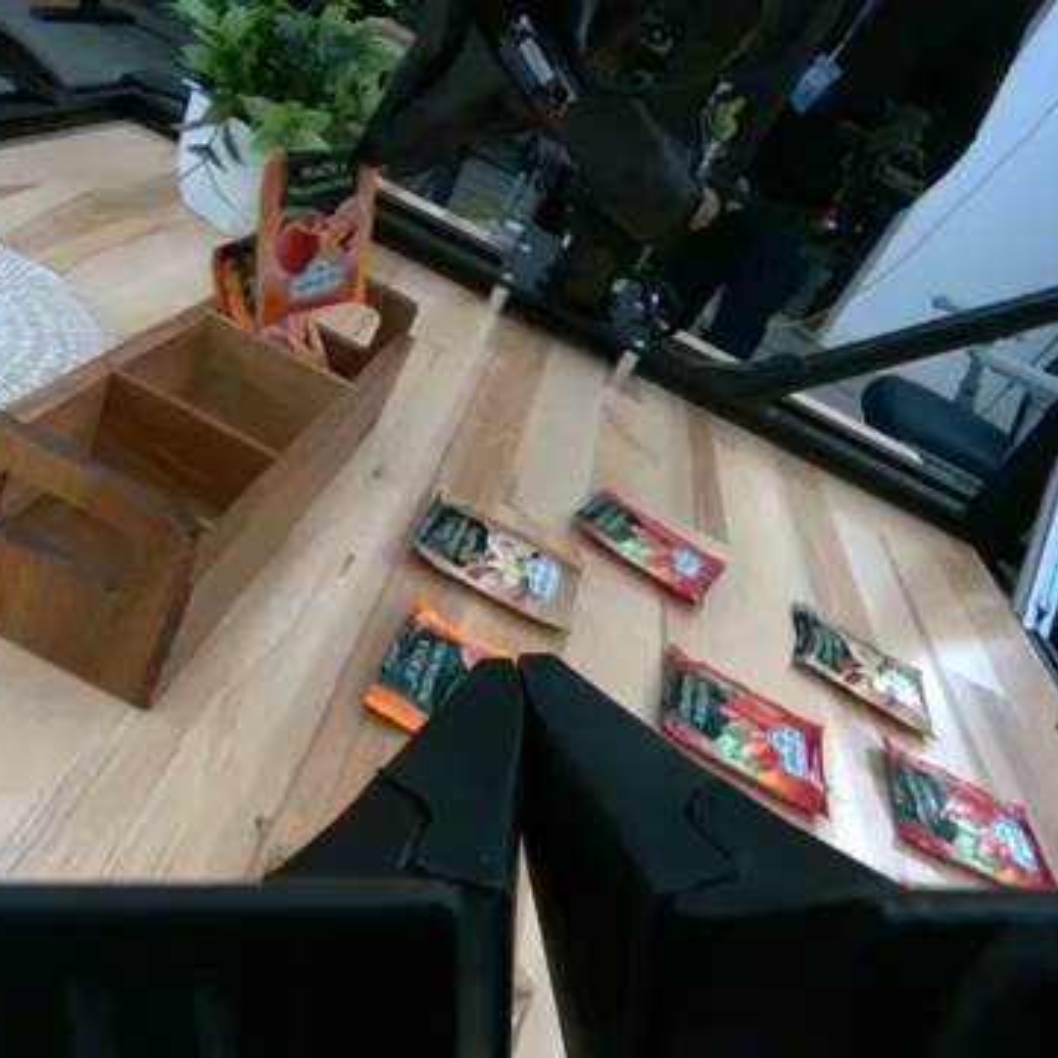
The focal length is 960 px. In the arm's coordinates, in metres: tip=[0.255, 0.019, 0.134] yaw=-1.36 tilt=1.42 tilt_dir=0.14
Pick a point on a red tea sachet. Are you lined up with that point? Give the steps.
Red tea sachet: pixel (727, 721)
Where the gripper would land, going straight down: below the picture
Offset right in the picture ~ 0.177 m
Offset up in the picture ~ 0.217 m
Picture right, in the arm's axes = (cos(yaw), sin(yaw)) = (cos(-1.36), sin(-1.36)) = (0.209, -0.978)
Picture up, in the arm's axes = (-sin(yaw), cos(yaw)) = (0.978, 0.209)
Move = offset right * picture right + offset up * picture up = 0.177 * (0.209, -0.978) + 0.217 * (0.978, 0.209) = (0.249, -0.128) m
New position = tip + move = (0.255, 0.019) + (0.249, -0.128) = (0.504, -0.109) m
Length of the move = sqrt(0.249**2 + (-0.128)**2) = 0.280 m
Lined up (within 0.02 m)? 0.280 >= 0.02, so no
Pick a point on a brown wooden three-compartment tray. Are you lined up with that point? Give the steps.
Brown wooden three-compartment tray: pixel (124, 489)
Where the gripper would land, going straight down: below the picture
Offset right in the picture ~ -0.066 m
Offset up in the picture ~ 0.133 m
Picture right, in the arm's axes = (cos(yaw), sin(yaw)) = (cos(-1.36), sin(-1.36)) = (0.209, -0.978)
Picture up, in the arm's axes = (-sin(yaw), cos(yaw)) = (0.978, 0.209)
Move = offset right * picture right + offset up * picture up = -0.066 * (0.209, -0.978) + 0.133 * (0.978, 0.209) = (0.116, 0.092) m
New position = tip + move = (0.255, 0.019) + (0.116, 0.092) = (0.371, 0.111) m
Length of the move = sqrt(0.116**2 + 0.092**2) = 0.148 m
Lined up (within 0.02 m)? 0.148 >= 0.02, so no
